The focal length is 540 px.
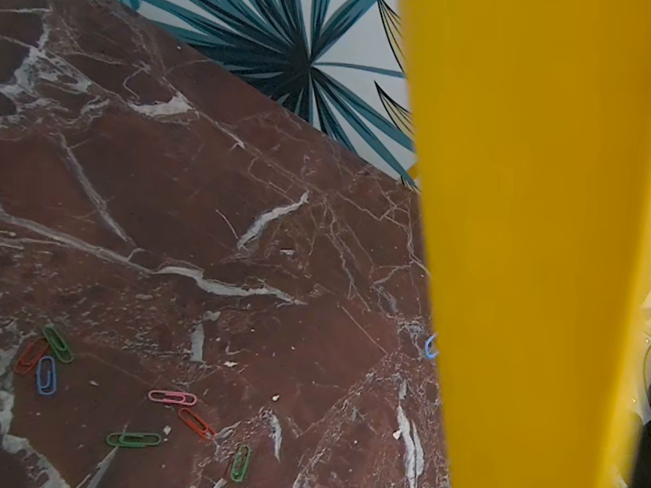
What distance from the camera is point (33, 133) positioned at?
1.736ft

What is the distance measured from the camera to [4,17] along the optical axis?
62.0 cm

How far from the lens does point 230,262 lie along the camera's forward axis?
51.1cm

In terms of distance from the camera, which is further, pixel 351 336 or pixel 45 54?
pixel 45 54

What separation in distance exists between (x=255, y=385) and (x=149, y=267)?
120 millimetres

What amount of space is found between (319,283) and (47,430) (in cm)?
23.4

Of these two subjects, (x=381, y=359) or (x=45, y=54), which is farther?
(x=45, y=54)

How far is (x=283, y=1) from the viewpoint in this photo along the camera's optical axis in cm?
70.7

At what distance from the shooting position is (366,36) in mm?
687

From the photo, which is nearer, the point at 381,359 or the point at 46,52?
the point at 381,359

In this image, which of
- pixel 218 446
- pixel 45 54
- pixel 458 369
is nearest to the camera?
pixel 458 369

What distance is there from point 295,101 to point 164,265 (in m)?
0.351

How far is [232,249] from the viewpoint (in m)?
0.522

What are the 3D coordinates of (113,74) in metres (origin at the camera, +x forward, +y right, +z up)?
(0.627, -0.190, 0.151)

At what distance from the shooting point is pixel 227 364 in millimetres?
436

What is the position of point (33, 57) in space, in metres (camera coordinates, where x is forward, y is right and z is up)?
(0.596, -0.240, 0.151)

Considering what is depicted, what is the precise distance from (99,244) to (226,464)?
0.621 feet

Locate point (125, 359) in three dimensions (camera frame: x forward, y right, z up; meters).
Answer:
(0.412, -0.124, -0.074)

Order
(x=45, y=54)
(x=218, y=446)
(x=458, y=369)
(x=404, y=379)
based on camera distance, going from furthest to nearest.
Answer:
(x=45, y=54)
(x=404, y=379)
(x=218, y=446)
(x=458, y=369)

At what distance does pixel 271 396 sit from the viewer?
0.429m

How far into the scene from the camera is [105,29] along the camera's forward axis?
0.676 m

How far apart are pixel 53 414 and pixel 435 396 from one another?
0.916ft

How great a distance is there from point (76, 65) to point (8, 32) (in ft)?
0.172
